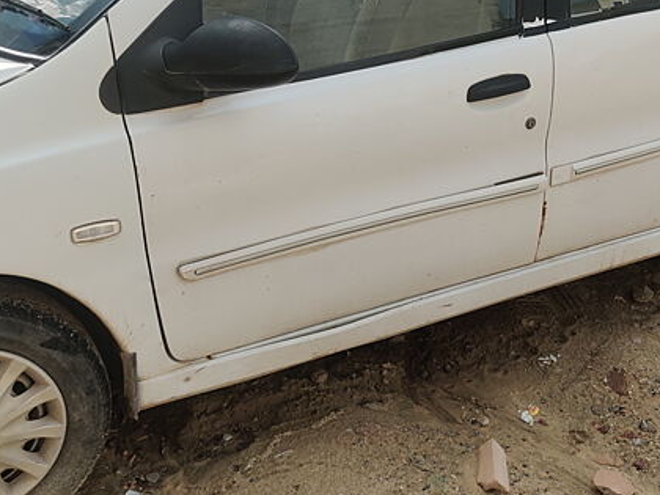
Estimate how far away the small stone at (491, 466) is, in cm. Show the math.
Endpoints: (488, 439), (494, 492)
True size ≈ 15.2 cm
Size in the image = √((494 − 488)² + (492 − 439)²) = 53 px
Focal length ≈ 1050 px
Distance from the camera = focal length × true size / size in the image = 1050 × 15.2 / 53 = 301.1 cm
